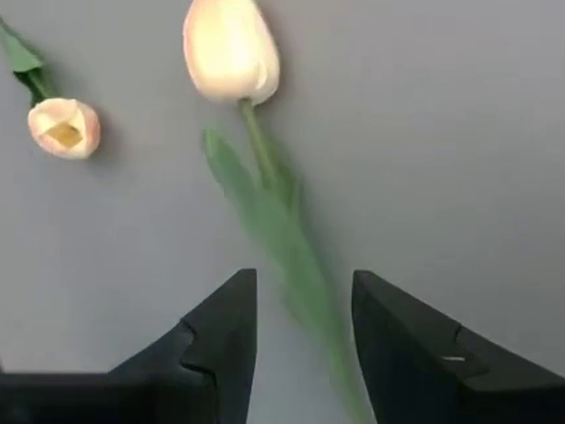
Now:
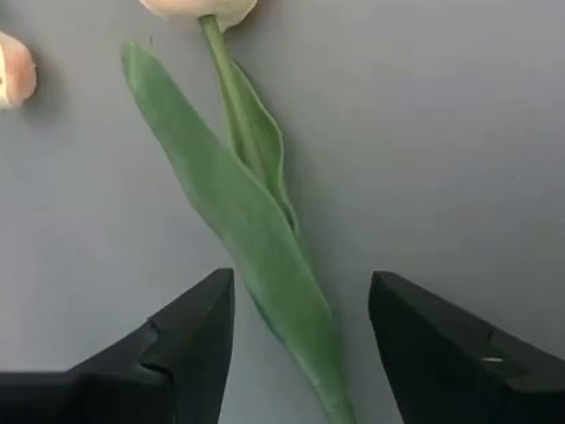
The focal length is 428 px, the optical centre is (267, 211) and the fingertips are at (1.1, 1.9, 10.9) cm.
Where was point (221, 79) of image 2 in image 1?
[254, 143]
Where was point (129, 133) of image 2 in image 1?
[179, 176]
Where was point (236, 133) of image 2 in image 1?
[263, 176]
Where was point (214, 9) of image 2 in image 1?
[248, 94]
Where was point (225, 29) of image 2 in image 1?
[255, 105]
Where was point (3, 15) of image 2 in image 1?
[71, 84]
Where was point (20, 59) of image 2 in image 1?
[94, 121]
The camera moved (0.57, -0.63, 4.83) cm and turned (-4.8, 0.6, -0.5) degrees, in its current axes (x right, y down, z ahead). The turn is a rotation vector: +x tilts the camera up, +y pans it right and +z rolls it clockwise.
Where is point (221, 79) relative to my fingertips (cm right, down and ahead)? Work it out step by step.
In image 1: (254, 143)
Lens distortion: small
With the camera's turn undone = (254, 143) rotated by (4.8, -0.6, 0.5) degrees = (250, 105)
Shift in x = 250 − 221 = 29 px
Pixels from centre = 250 − 267 = -17 px
Depth = (focal length × move right − pixels from centre × move ahead) ÷ shift = (428 × 0.57 − (-17) × 4.83) ÷ 29 = (243.96 − (-82.11)) ÷ 29 = 326.07 ÷ 29 = 11.2 cm
Right of the camera = (x − centre x) × depth ÷ focal length = (221 − 267) × 11.2 ÷ 428 = -1.2 cm
Down from the camera = (y − centre y) × depth ÷ focal length = (79 − 211) × 11.2 ÷ 428 = -3.5 cm
From the fingertips = (right, down, depth) − fingertips = (-1.2, -3.5, 11.2) − (1.1, 1.9, 10.9) = (-2.3, -5.4, 0.3) cm
Between the fingers? no
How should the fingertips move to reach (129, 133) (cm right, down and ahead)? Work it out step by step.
In image 1: (179, 176)
Lens distortion: small
With the camera's turn undone = (179, 176) rotated by (4.8, -0.6, 0.5) degrees = (174, 139)
Shift in x = 174 − 129 = 45 px
Pixels from centre = 174 − 267 = -93 px
Depth = (focal length × move right − pixels from centre × move ahead) ÷ shift = (428 × 0.57 − (-93) × 4.83) ÷ 45 = (243.96 − (-449.19)) ÷ 45 = 693.15 ÷ 45 = 15.4 cm
Right of the camera = (x − centre x) × depth ÷ focal length = (129 − 267) × 15.4 ÷ 428 = -5.0 cm
Down from the camera = (y − centre y) × depth ÷ focal length = (133 − 211) × 15.4 ÷ 428 = -2.8 cm
From the fingertips = (right, down, depth) − fingertips = (-5.0, -2.8, 15.4) − (1.1, 1.9, 10.9) = (-6.1, -4.7, 4.5) cm
Between the fingers? no
